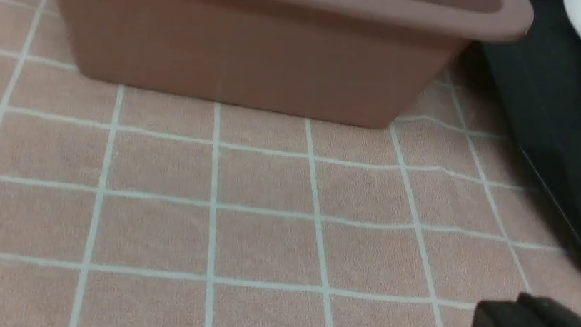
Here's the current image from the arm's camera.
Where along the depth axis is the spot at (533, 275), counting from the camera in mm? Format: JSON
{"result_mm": 301}
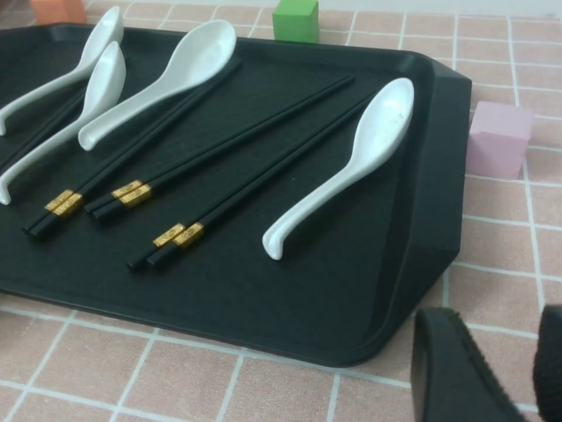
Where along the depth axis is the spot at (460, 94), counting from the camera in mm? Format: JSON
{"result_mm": 377}
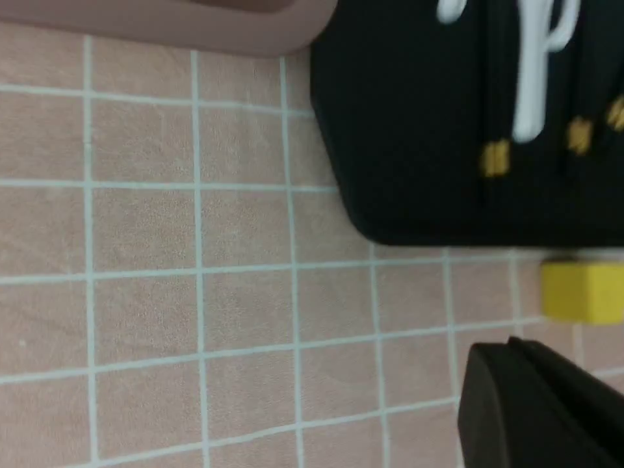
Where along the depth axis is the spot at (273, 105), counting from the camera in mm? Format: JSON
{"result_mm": 299}
